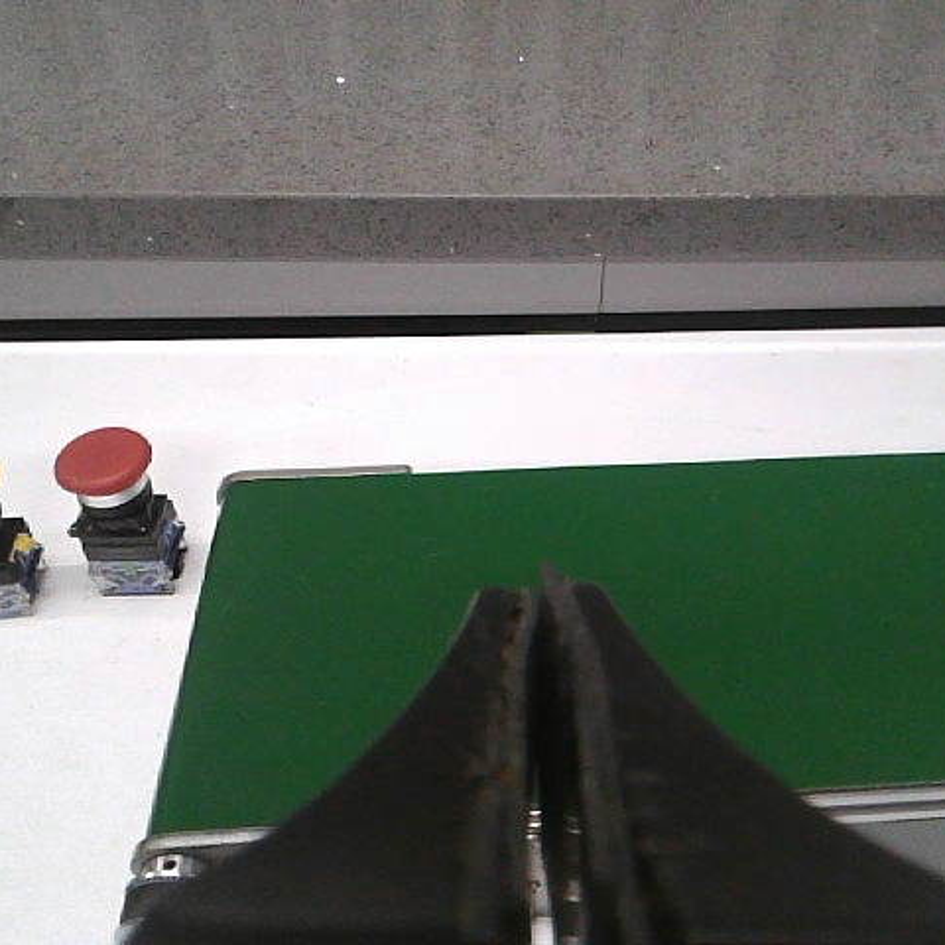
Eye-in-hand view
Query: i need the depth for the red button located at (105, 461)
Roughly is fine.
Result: ~41cm
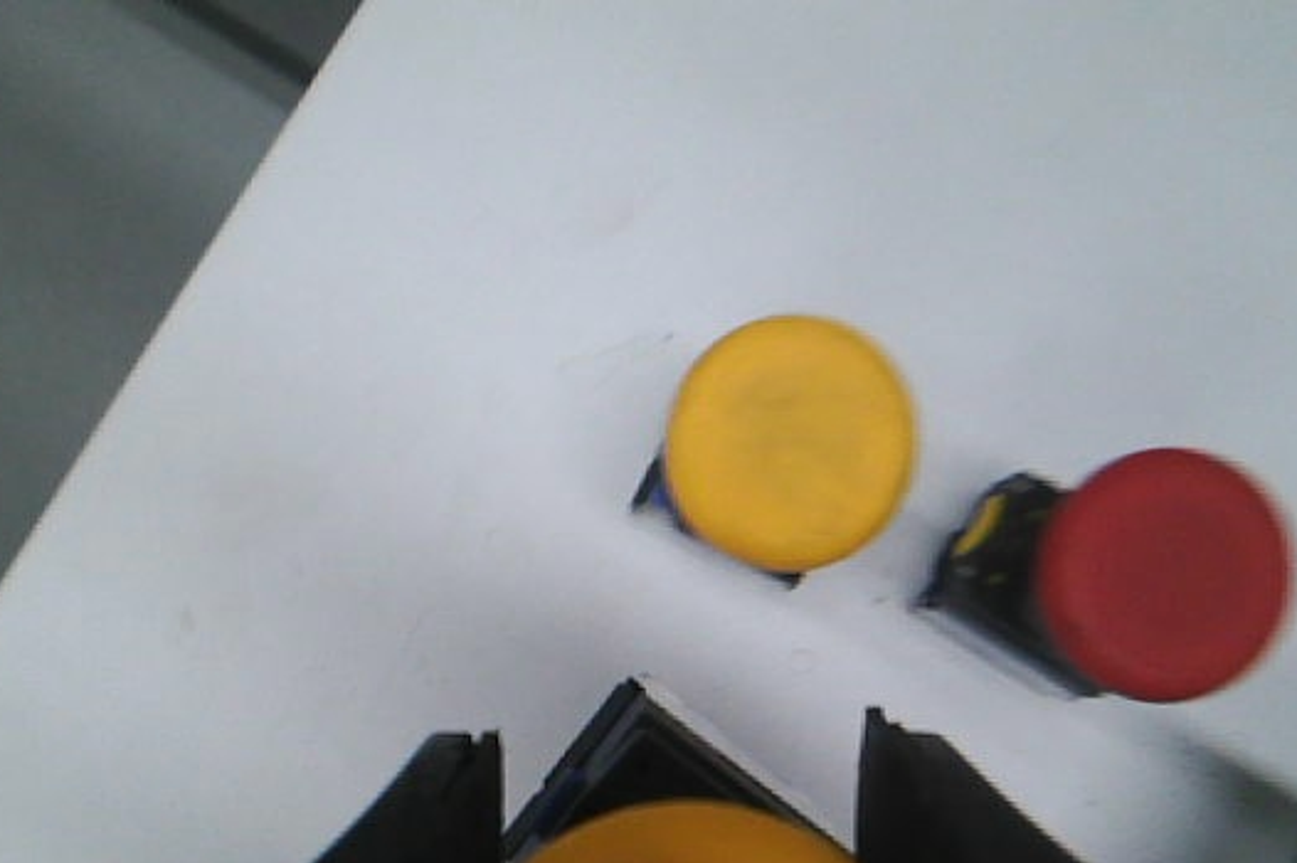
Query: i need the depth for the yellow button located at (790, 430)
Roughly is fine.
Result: ~17cm
